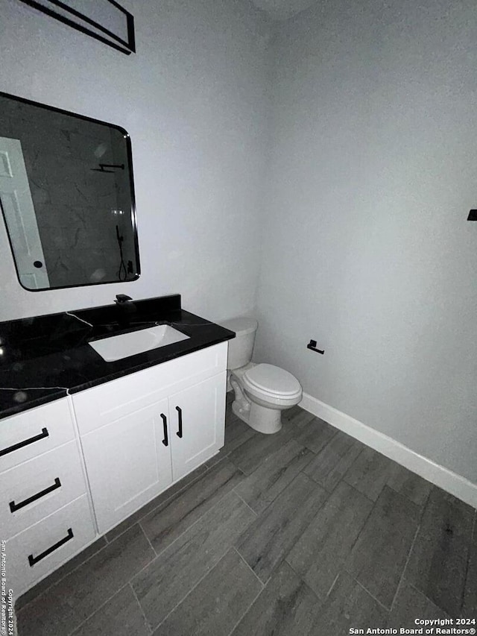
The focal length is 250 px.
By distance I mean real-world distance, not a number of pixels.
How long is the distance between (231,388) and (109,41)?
2.20 meters

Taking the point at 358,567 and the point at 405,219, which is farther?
the point at 405,219

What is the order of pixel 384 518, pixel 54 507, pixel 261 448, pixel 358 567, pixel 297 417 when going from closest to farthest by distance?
pixel 54 507, pixel 358 567, pixel 384 518, pixel 261 448, pixel 297 417

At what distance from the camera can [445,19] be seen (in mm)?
1116

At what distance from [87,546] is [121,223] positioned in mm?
1574

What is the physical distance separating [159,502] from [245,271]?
1.62 metres

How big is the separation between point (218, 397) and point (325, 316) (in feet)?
3.14

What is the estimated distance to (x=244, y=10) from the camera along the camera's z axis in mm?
1451

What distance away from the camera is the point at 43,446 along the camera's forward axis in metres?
0.87

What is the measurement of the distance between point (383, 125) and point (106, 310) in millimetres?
1806

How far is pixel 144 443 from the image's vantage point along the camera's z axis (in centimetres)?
117

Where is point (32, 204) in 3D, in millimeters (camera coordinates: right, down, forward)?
(-895, -492, 1093)

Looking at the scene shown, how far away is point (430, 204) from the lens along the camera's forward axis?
1292 mm

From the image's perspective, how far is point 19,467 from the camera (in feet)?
2.74

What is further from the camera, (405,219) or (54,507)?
(405,219)

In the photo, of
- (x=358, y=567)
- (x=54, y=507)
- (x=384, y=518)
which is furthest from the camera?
(x=384, y=518)

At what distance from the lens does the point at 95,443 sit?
1002 mm

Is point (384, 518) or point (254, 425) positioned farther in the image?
point (254, 425)

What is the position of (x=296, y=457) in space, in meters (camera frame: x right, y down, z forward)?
(0.38, 0.92, 1.67)

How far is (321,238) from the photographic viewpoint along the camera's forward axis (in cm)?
173

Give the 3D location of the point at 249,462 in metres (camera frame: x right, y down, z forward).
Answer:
(0.07, 0.93, 1.61)

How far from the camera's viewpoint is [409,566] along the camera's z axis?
1.14 meters

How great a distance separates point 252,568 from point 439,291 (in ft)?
5.30
